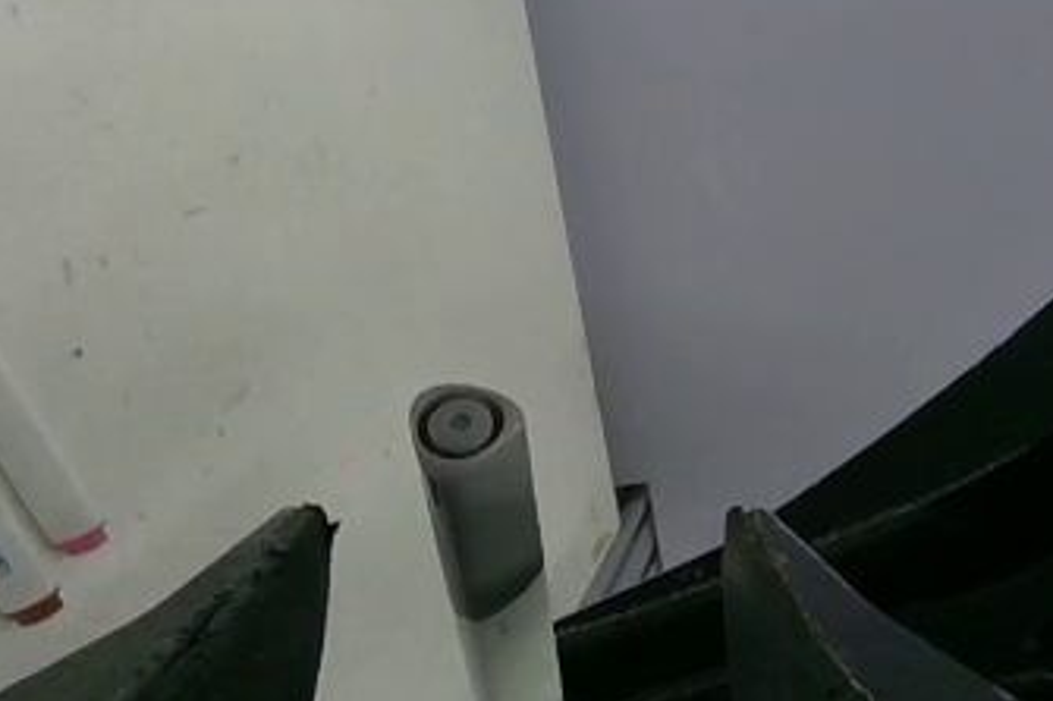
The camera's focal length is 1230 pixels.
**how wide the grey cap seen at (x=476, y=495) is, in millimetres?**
Maybe 11 millimetres.

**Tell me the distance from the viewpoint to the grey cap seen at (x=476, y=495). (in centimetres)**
Depth: 13.0 centimetres.

